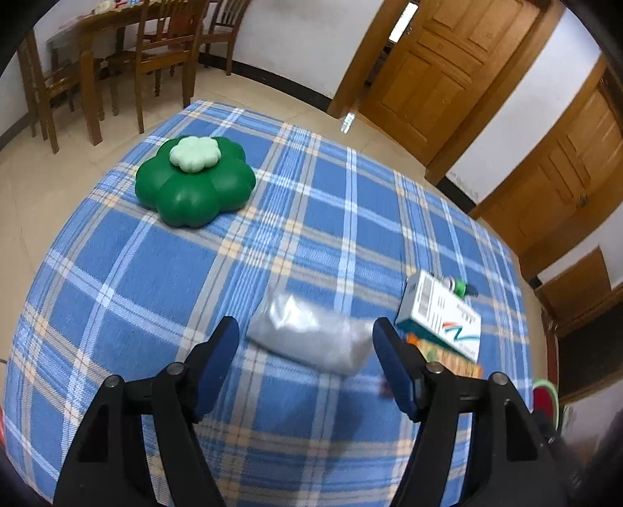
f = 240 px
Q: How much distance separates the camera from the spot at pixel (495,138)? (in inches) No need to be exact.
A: 42 in
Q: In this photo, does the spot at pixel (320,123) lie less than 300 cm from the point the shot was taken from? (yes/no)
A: yes
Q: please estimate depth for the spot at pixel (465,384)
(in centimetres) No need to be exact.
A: 6 cm
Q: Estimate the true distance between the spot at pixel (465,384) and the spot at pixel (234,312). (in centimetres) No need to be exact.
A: 13 cm
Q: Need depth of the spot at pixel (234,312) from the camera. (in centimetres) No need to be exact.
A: 14 cm
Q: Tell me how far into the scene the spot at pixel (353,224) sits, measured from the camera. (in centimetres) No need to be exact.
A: 21 cm
